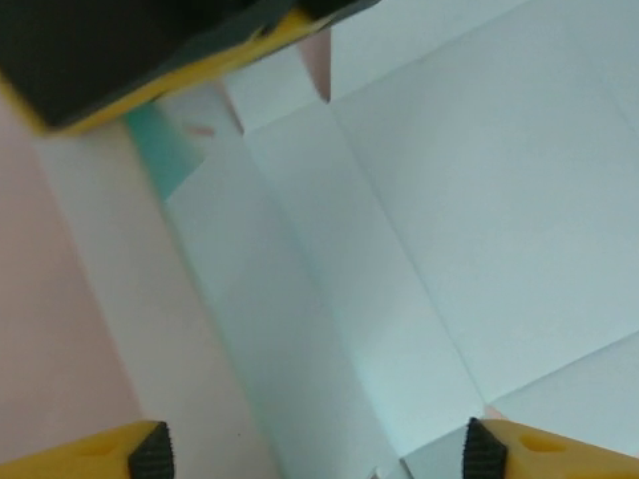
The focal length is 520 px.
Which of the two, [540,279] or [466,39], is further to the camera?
[466,39]

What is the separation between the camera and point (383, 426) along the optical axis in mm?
207

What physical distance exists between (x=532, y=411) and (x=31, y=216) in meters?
0.24

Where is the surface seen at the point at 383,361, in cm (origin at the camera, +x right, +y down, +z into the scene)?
(2.6, 5.0, 21.3)

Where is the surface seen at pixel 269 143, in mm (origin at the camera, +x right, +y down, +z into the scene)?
(-24, -44, 244)

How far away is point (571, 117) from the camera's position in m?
0.23

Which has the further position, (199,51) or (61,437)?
(61,437)

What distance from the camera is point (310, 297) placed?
22.4 cm

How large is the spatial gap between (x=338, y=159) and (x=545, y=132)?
0.294ft

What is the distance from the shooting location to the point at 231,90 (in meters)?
0.25

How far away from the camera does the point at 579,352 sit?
0.20m

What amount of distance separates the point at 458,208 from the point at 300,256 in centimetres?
7.1

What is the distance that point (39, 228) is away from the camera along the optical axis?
0.830 feet

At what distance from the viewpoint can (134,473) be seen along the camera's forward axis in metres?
0.08

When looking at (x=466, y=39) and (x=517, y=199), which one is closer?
(x=517, y=199)

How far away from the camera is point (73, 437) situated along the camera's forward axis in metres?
0.23

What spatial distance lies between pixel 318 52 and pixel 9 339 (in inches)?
7.87

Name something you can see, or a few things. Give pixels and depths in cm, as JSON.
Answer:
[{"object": "paper box", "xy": [482, 227], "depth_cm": 22.0}]
